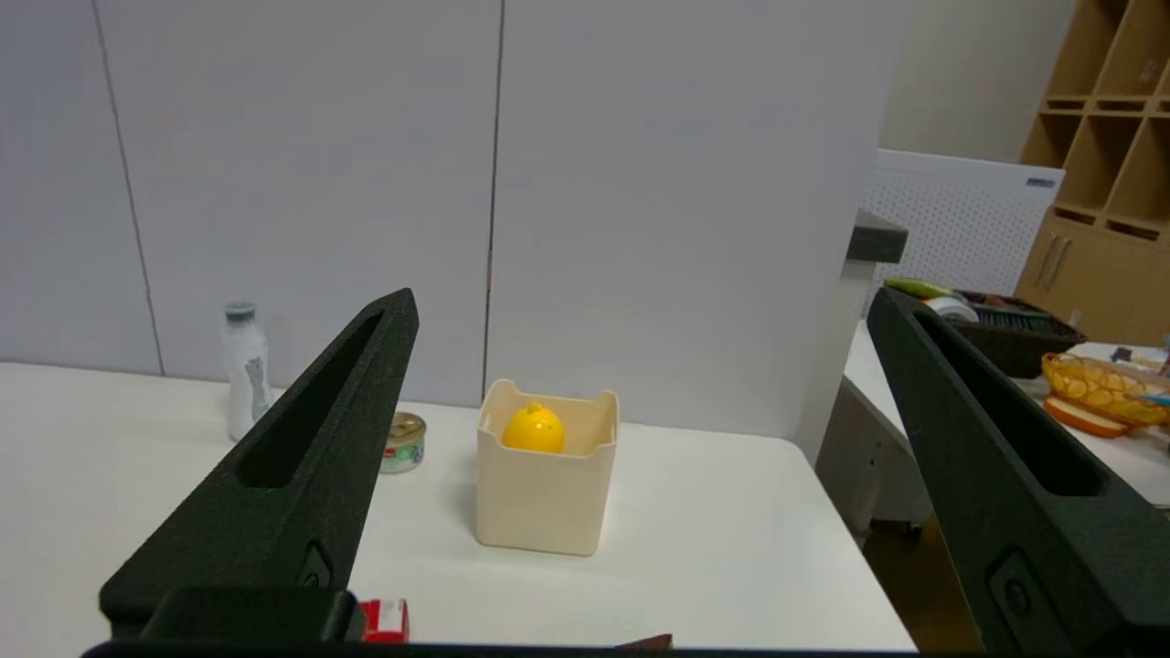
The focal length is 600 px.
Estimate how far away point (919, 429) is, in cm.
9.8
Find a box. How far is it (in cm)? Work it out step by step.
Location: (542, 492)
Edges: (534, 549), (551, 396)
Size in pixels = sqrt((551 - 534)^2 + (549 - 396)^2) = 154 px
Physical size: about 14.0 cm
Distance from the camera = focal length * physical size / size in pixels = 600 * 14.0 / 154 = 54.5 cm
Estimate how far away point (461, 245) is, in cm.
66.9
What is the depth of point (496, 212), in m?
0.652
